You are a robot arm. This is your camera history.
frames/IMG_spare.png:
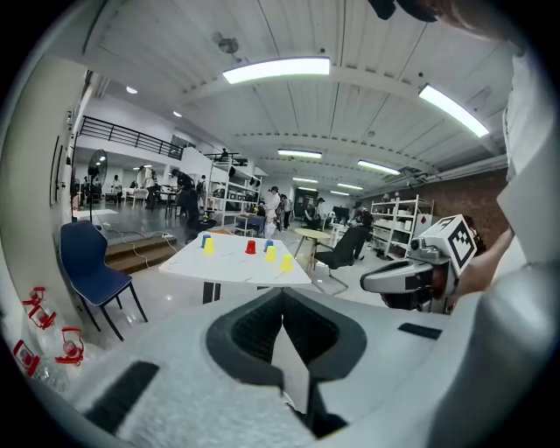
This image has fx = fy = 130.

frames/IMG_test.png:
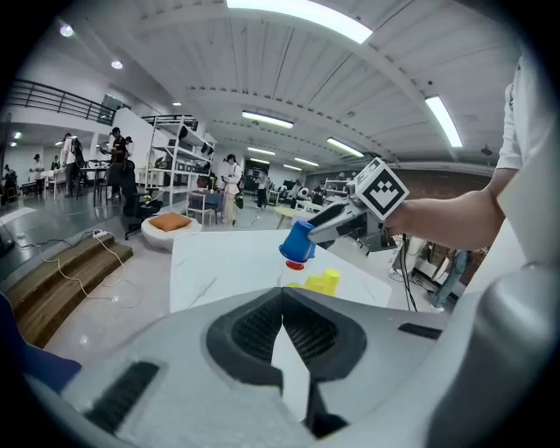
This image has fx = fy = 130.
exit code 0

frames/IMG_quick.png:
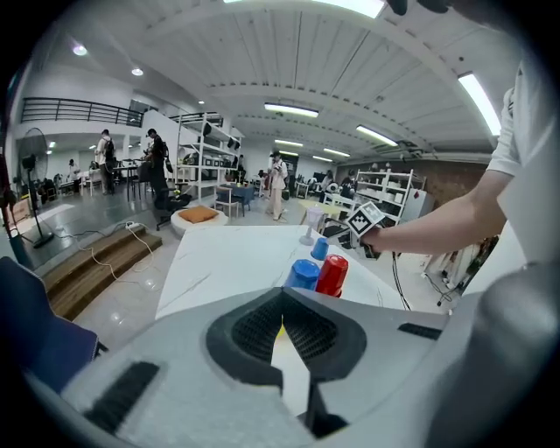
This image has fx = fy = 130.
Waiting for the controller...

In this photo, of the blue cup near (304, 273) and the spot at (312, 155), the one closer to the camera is the blue cup near (304, 273).
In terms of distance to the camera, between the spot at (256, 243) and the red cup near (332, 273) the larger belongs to the spot at (256, 243).
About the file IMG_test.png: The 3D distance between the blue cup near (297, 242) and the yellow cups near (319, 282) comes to 0.12 m.
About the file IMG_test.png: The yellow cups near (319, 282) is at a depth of 0.30 m.
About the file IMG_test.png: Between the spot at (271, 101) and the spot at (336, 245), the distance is 3.69 m.
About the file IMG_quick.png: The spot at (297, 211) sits 4.09 m from the camera.
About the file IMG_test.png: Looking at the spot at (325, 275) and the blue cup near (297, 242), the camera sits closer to the blue cup near (297, 242).
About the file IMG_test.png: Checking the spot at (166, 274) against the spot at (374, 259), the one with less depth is the spot at (166, 274).
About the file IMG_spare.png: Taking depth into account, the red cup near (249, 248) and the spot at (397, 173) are 4.13 m apart.
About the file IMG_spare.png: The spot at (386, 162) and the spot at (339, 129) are 1.85 m apart.
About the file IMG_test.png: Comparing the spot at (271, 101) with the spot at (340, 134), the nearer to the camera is the spot at (271, 101).
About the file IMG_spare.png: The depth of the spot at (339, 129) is 2.36 m.
